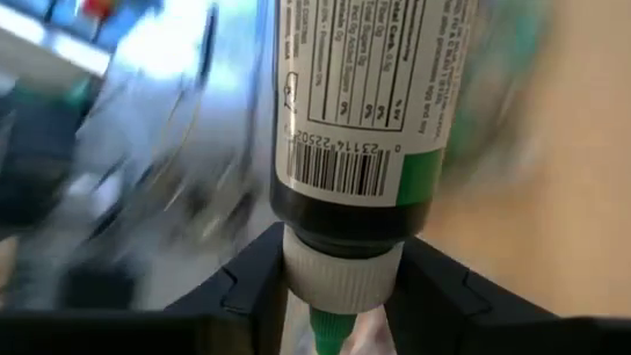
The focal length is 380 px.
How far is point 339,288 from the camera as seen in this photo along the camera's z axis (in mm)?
81

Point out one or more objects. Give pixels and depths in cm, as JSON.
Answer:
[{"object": "white cap", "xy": [343, 280], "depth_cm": 8.0}, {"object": "small dark bottle", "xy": [369, 65], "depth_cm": 6.2}]

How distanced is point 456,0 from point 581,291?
1.158 feet

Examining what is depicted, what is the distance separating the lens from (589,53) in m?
0.373

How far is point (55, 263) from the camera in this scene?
8.468ft

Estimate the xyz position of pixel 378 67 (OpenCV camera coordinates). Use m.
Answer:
(0.010, -0.018, 0.062)

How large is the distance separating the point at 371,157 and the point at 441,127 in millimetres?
14

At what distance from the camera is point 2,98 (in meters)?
2.776

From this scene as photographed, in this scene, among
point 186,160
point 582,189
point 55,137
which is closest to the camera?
point 582,189

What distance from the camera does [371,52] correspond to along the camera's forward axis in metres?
0.061

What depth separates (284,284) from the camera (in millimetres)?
87

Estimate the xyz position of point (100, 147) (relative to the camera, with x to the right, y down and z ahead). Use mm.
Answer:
(-1874, -258, 3160)

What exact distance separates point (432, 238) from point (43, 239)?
10.656 ft

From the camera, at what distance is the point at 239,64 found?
2.551m

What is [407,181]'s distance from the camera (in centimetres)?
7.0

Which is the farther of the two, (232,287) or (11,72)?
(11,72)

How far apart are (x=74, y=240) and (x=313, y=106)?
3430mm

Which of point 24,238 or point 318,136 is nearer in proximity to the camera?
point 318,136
